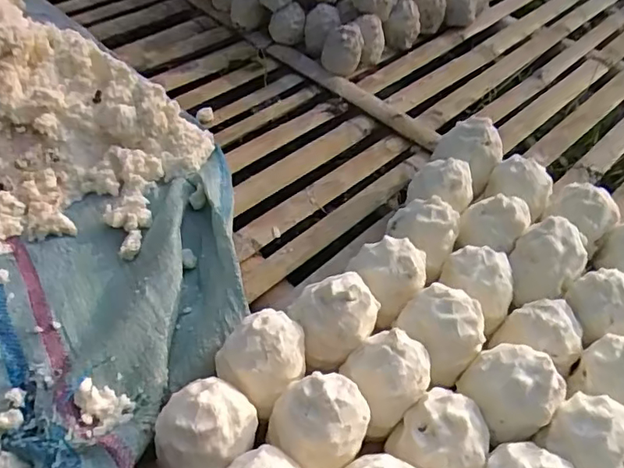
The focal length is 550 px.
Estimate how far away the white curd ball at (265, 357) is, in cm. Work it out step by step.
Edges: (294, 320), (236, 388)
Physical size ≈ 8.3 cm
Size in the image = sqrt((294 - 236)^2 + (388 - 320)^2) = 89 px
Depth = focal length * physical size / size in the image = 550 * 8.3 / 89 = 51.3 cm
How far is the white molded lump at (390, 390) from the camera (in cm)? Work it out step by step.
Edges: (430, 360), (366, 433)
Physical size ≈ 9.1 cm
Size in the image = sqrt((430 - 366)^2 + (433 - 360)^2) = 97 px
Depth = focal length * physical size / size in the image = 550 * 9.1 / 97 = 51.6 cm
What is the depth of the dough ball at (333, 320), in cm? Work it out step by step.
Edges: (304, 333), (380, 304)
Physical size ≈ 8.1 cm
Size in the image = sqrt((380 - 304)^2 + (333 - 304)^2) = 81 px
Depth = focal length * physical size / size in the image = 550 * 8.1 / 81 = 55.0 cm
